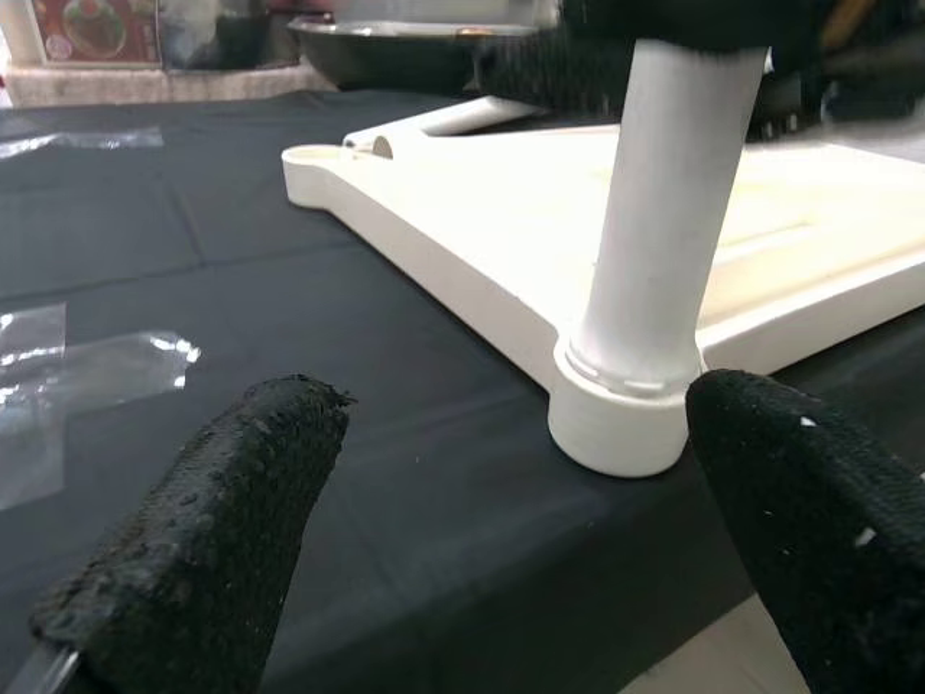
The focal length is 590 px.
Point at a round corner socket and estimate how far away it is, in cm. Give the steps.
Pixel: (617, 434)
Edge pixels: (551, 392), (682, 450)
Size in pixels = √((682 - 551)² + (450 - 392)²) = 143 px
Actual size ≈ 5.0 cm
Depth = focal length · actual size / size in pixels = 590 · 5.0 / 143 = 20.6 cm
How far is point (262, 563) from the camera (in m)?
0.070
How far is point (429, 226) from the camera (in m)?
0.311
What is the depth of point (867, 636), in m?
0.061
